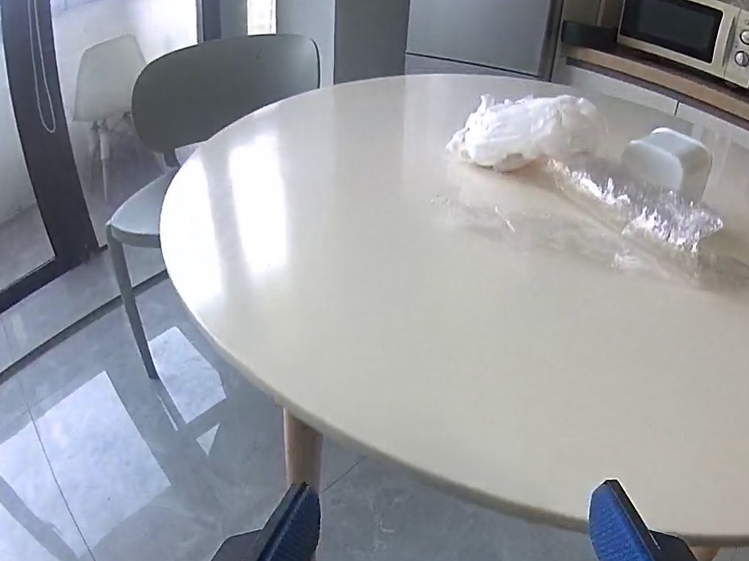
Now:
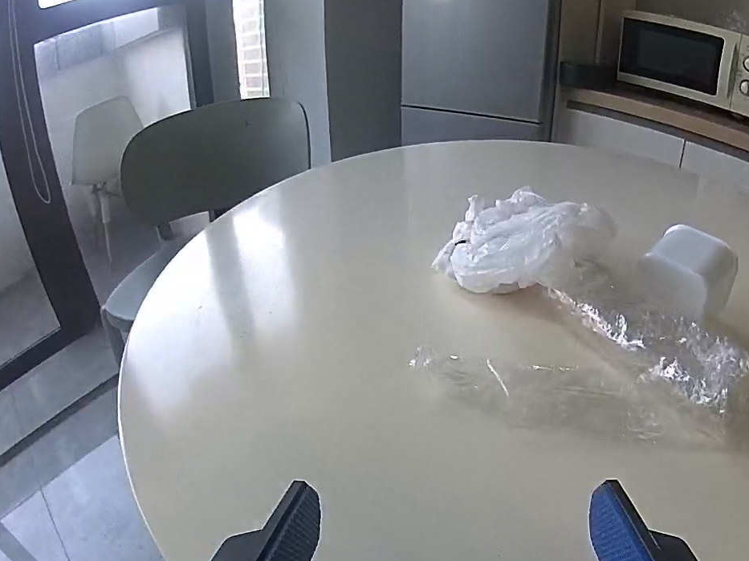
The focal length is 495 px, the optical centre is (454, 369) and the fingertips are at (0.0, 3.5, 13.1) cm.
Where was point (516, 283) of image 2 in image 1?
[522, 153]
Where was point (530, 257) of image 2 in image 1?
[535, 126]
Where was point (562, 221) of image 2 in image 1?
[562, 105]
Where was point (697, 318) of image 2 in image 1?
[674, 188]
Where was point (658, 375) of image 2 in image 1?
[641, 225]
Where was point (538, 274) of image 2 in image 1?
[540, 144]
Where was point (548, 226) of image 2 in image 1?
[551, 108]
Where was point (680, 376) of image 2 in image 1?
[659, 222]
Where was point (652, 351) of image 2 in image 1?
[635, 205]
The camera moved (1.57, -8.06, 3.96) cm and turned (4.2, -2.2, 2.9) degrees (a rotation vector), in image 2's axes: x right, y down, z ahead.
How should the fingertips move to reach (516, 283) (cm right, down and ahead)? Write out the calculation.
Match in image 1: (522, 153)
Lens distortion: too large to triangulate
Estimated depth: about 29.4 cm
Right of the camera = (x - centre x) * depth / focal length = (516 - 454) * 29.4 / 495 = 3.7 cm
Down from the camera = (y - centre y) * depth / focal length = (283 - 369) * 29.4 / 495 = -5.1 cm
From the fingertips = (right, down, depth) - fingertips = (3.7, -5.1, 29.4) - (0.0, 3.5, 13.1) = (3.7, -8.6, 16.3) cm
Is that point where the fingertips would close? no
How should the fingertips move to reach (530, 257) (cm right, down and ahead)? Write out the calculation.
Match in image 1: (535, 126)
Lens distortion: too large to triangulate
Estimated depth: about 28.0 cm
Right of the camera: about 4.4 cm
Down from the camera: about -6.5 cm
From the fingertips = (right, down, depth) - fingertips = (4.4, -6.5, 28.0) - (0.0, 3.5, 13.1) = (4.4, -10.0, 14.9) cm
Is that point where the fingertips would close? no
